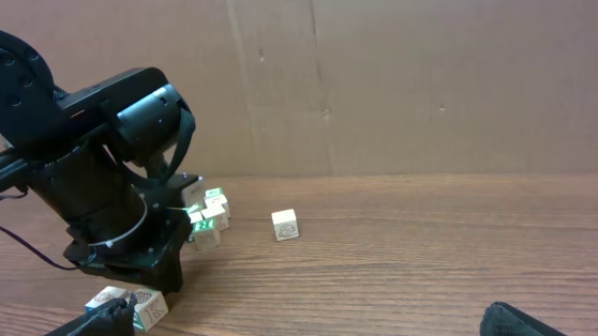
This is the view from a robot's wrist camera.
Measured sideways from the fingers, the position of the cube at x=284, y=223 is four centimetres to the left.
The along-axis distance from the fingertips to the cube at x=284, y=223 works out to thirty-three centimetres.
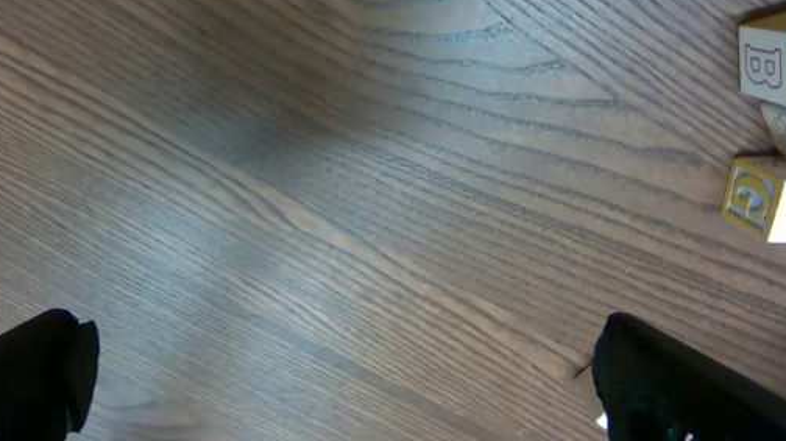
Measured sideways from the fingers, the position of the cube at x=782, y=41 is eighteen centimetres to the right.
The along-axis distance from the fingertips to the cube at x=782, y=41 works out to twelve centimetres.
